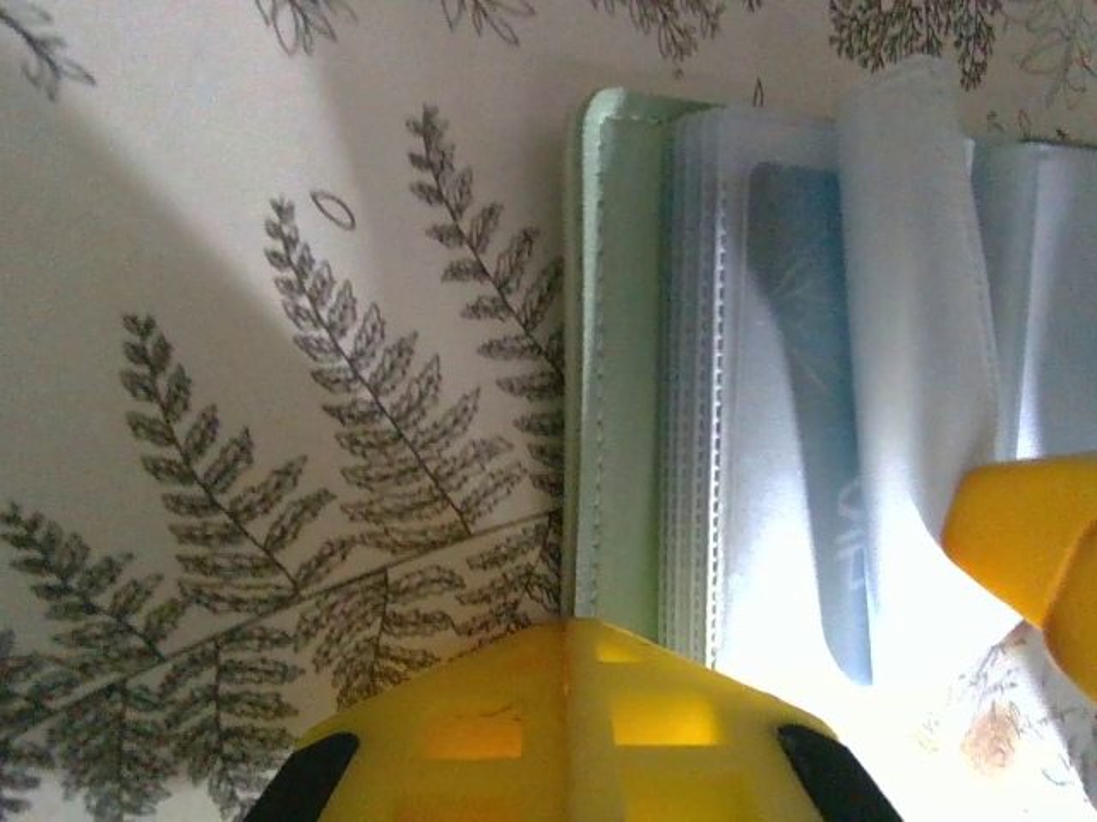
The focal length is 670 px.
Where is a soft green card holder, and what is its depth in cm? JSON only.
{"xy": [619, 141], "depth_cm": 8.4}
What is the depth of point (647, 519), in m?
0.091
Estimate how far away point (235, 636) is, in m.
0.074
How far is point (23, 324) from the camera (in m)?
0.060
